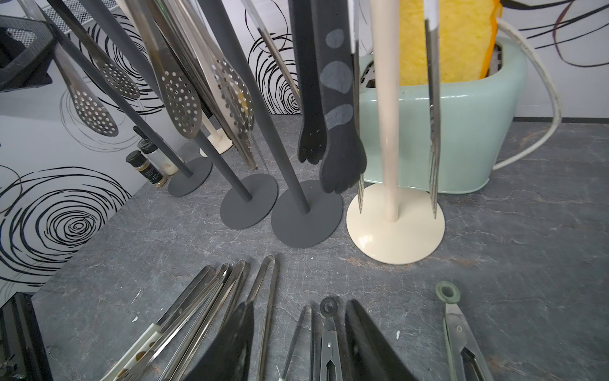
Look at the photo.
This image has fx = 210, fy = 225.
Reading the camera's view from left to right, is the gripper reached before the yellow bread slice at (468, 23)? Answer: yes
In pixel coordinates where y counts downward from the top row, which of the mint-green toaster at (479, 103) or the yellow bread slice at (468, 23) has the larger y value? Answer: the mint-green toaster
